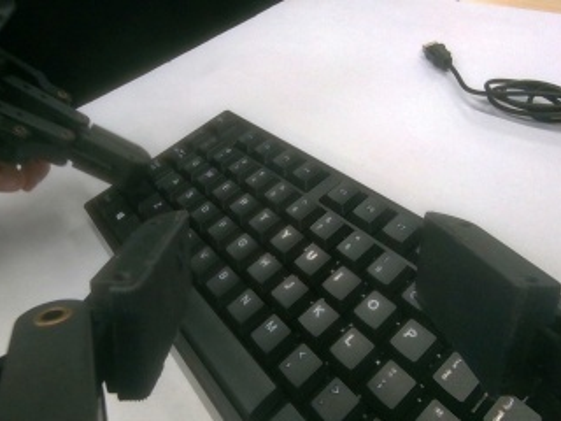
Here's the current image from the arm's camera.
Depth to the point at <290, 348>, please. Tell me briefly. It's roughly 159 millimetres from the lens.
I'd like the distance from the camera to the point at <351, 225>. Tell me briefly. Around 195 millimetres.
camera to the point at <516, 58> distance pls
Tell me briefly. That's 304 millimetres.
Given the point at <472, 334> and the point at <274, 23>, return the one farther from the camera. Tell me briefly. The farther one is the point at <274, 23>.
